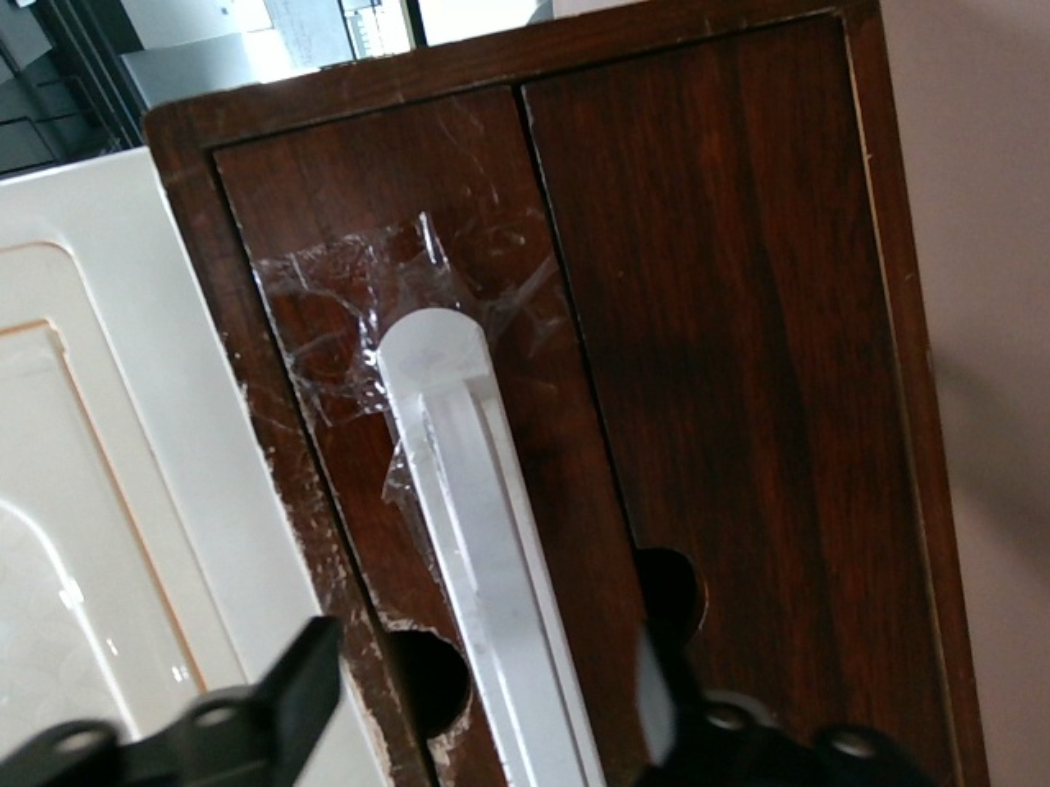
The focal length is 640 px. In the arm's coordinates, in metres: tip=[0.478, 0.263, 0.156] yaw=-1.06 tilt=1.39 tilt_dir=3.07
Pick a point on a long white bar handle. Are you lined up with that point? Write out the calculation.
Long white bar handle: pixel (468, 494)
Spot straight below the gripper: (1031, 408)
Offset right in the image ~ -0.029 m
Offset up in the image ~ 0.004 m
Image right, in the arm's axes = (cos(yaw), sin(yaw)) = (cos(-1.06), sin(-1.06)) = (0.489, -0.872)
Image up, in the arm's axes = (-sin(yaw), cos(yaw)) = (0.872, 0.489)
Move = offset right * image right + offset up * image up = -0.029 * (0.489, -0.872) + 0.004 * (0.872, 0.489) = (-0.011, 0.027) m
Goal = tip + move = (0.478, 0.263) + (-0.011, 0.027) = (0.467, 0.290) m
Distance to move = sqrt((-0.011)**2 + 0.027**2) = 0.029 m
Lined up (within 0.02 m)? 0.029 >= 0.02, so no
